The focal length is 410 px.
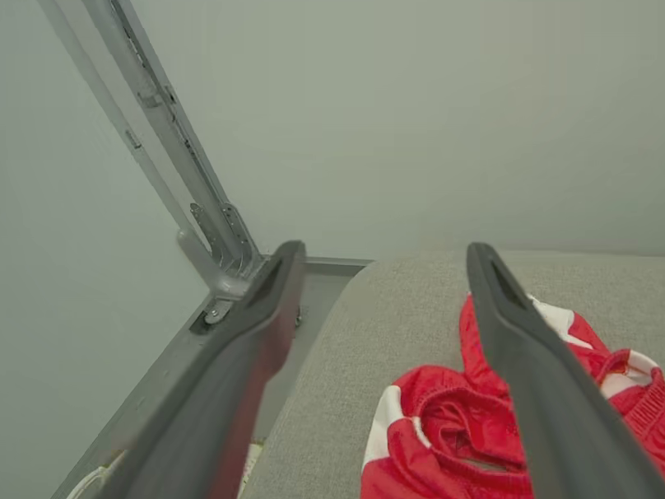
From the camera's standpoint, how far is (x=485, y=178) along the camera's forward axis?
66.7cm

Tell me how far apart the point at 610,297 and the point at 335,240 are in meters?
0.639

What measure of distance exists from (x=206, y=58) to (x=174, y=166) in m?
0.245

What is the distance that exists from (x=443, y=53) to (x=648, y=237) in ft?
1.511

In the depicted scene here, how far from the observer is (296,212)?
919 mm

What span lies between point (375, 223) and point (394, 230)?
43 millimetres

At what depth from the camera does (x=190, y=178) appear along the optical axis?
918mm

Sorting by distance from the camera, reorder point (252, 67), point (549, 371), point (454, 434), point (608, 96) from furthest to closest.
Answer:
point (252, 67), point (608, 96), point (454, 434), point (549, 371)

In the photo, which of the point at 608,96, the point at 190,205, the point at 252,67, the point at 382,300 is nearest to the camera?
the point at 382,300

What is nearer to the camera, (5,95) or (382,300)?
(382,300)

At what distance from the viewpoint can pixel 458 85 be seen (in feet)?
1.919

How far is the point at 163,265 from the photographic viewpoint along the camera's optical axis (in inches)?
34.51

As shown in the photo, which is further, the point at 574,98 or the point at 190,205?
the point at 190,205

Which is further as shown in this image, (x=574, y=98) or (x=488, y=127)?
(x=488, y=127)

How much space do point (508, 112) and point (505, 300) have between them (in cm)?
59.3

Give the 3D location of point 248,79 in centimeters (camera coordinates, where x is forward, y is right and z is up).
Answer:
(73.1, -14.9, 30.9)

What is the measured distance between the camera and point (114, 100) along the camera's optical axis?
73.8 centimetres

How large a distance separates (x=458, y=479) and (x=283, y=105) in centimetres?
66.2

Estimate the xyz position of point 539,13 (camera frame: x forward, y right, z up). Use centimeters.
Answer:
(48.0, 27.0, 30.9)

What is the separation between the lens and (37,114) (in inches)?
25.04

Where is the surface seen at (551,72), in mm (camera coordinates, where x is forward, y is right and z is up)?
(518, 307, 248)

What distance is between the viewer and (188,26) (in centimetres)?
70.7

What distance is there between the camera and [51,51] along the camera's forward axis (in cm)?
64.1
